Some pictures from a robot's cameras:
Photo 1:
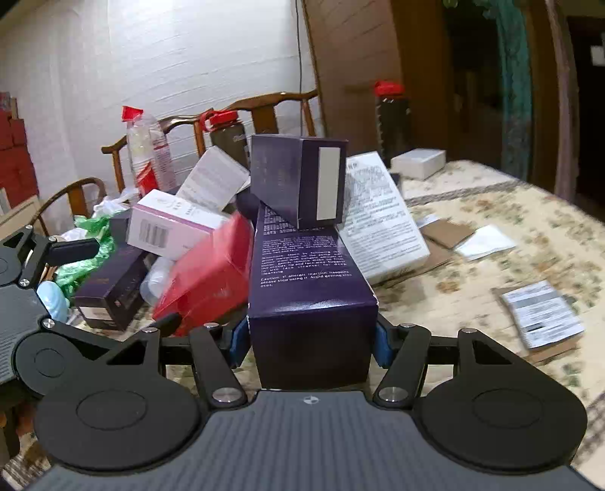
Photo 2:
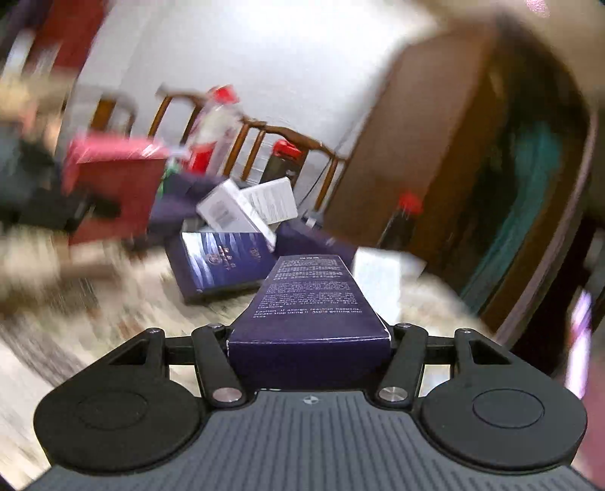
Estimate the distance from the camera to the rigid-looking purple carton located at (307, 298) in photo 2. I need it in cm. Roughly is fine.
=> 11 cm
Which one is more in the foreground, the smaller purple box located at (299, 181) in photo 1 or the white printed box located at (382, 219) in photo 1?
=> the smaller purple box
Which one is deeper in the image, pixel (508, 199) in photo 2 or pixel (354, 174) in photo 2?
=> pixel (354, 174) in photo 2
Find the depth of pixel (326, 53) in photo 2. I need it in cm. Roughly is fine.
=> 127 cm
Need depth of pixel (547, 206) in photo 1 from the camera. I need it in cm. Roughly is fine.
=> 28 cm
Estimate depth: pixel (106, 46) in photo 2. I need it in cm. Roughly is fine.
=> 101 cm
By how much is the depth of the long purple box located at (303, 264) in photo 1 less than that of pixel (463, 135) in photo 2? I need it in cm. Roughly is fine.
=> 63 cm
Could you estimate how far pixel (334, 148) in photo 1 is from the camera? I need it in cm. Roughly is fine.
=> 15 cm
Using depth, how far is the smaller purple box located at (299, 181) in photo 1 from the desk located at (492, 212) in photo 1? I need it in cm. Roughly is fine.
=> 27 cm
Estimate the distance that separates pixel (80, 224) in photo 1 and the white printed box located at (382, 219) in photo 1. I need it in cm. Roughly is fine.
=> 40 cm
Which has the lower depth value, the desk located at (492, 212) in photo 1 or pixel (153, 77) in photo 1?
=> the desk located at (492, 212) in photo 1
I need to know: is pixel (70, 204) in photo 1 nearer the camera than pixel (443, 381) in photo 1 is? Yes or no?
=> no
